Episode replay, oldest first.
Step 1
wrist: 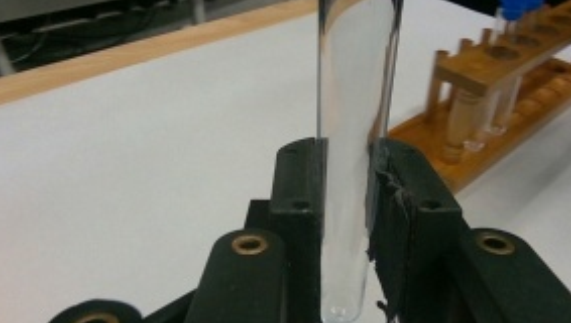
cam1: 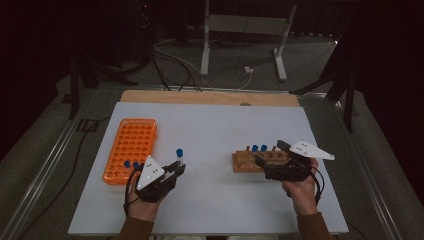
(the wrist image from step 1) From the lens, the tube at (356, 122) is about 7.3 centimetres away.
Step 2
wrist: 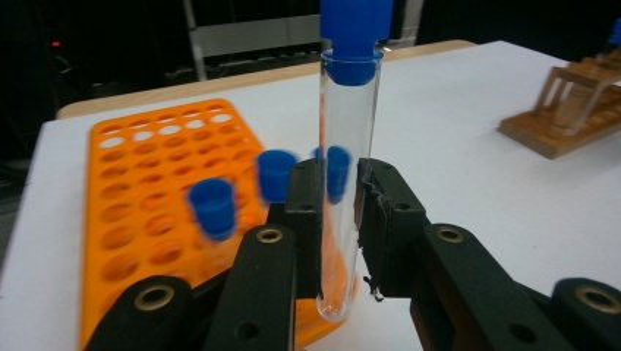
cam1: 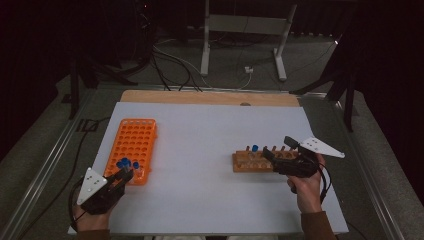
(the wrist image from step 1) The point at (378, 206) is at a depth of 8.8 centimetres.
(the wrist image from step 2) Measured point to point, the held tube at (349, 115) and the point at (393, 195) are 2.4 centimetres apart.
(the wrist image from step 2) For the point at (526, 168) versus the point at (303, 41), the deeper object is the point at (303, 41).
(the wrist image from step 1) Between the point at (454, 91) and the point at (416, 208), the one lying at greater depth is the point at (454, 91).
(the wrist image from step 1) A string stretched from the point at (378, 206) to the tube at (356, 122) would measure 2.3 centimetres.
